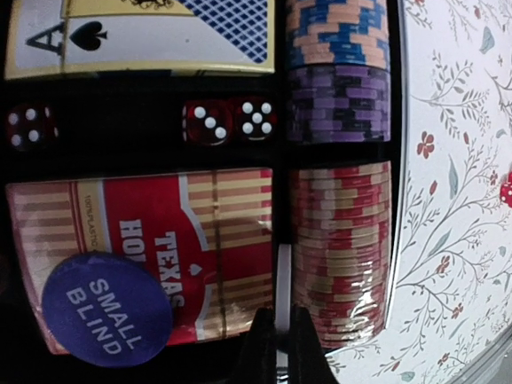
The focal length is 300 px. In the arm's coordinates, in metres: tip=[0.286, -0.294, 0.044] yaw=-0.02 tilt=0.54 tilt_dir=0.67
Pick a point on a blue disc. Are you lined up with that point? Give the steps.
Blue disc: at (107, 310)
Going straight down, the gripper lands at: (265, 299)
Gap right in the image ≈ -0.057 m
Gap up in the image ≈ 0.006 m (measured parallel to the ground, though from here the point appears below the landing spot)
Image right, in the arm's axes = (cos(yaw), sin(yaw)) = (cos(-0.02), sin(-0.02)) = (1.000, -0.020)
Image up, in the arm's axes = (-sin(yaw), cos(yaw)) = (0.020, 1.000)
Move = gap right × image right + gap up × image up = -0.057 × (1.000, -0.020) + 0.006 × (0.020, 1.000) = (-0.057, 0.007) m
New position = tip + move = (0.286, -0.294) + (-0.057, 0.007) = (0.229, -0.287) m
Distance to move = √((-0.057)² + 0.007²) = 0.057 m
Lined up (within 0.02 m)? 0.057 ≥ 0.02, so no
